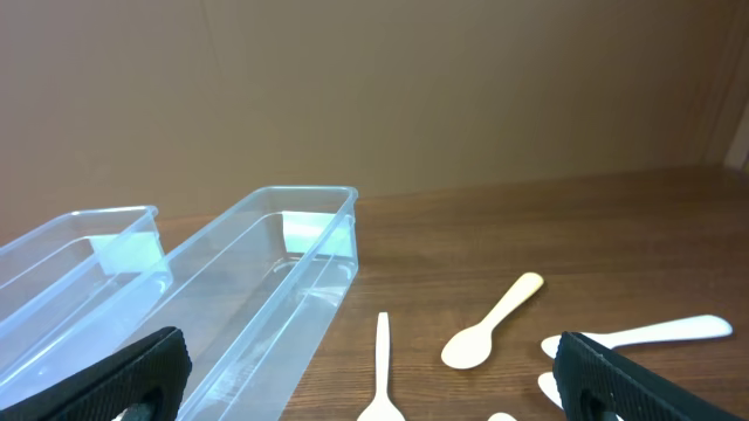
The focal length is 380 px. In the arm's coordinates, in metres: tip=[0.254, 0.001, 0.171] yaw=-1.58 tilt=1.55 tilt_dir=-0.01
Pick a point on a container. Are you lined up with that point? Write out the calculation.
Container: at (253, 280)
Going straight down, the gripper lands: below the image
Error right in the image: about -0.156 m
Error up in the image: about 0.286 m
Image right, in the arm's axes = (cos(yaw), sin(yaw)) = (cos(-1.58), sin(-1.58)) = (-0.009, -1.000)
Image up, in the arm's axes = (-sin(yaw), cos(yaw)) = (1.000, -0.009)
Move = error right * image right + error up * image up = -0.156 * (-0.009, -1.000) + 0.286 * (1.000, -0.009) = (0.287, 0.153) m
Goal = tip + move = (0.254, 0.001) + (0.287, 0.153) = (0.541, 0.154) m
Length of the move = sqrt(0.287^2 + 0.153^2) = 0.325 m
Lined up (within 0.02 m)? 0.325 >= 0.02, so no
